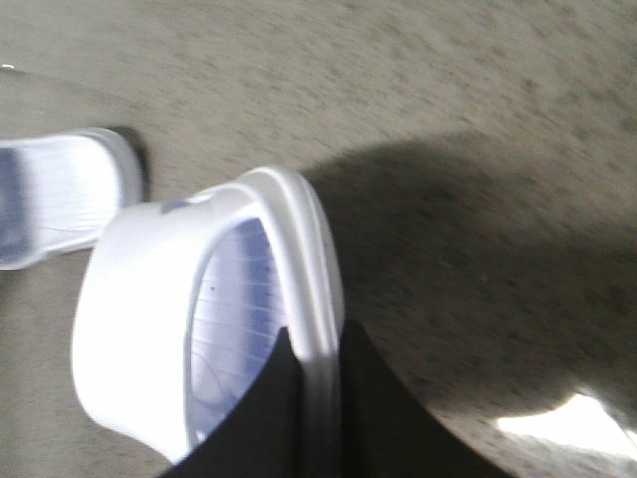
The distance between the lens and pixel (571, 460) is 6 inches.
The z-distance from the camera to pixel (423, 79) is 8 inches.
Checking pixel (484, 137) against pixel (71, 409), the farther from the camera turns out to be pixel (71, 409).
